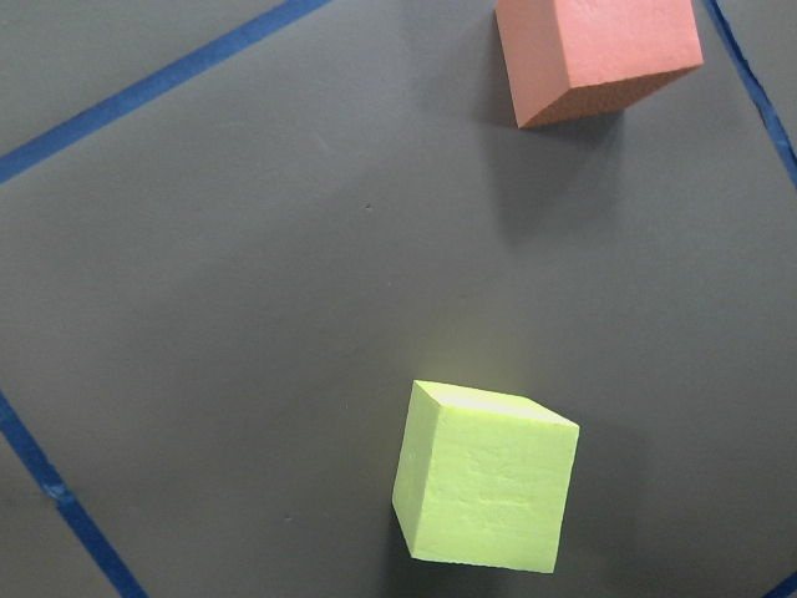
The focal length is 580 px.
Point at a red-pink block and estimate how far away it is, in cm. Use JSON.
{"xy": [582, 56], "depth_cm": 22.8}
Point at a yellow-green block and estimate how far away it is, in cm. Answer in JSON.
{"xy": [486, 461], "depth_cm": 22.9}
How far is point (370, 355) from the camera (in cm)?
28.0
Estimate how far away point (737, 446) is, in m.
0.313
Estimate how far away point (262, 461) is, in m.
0.274
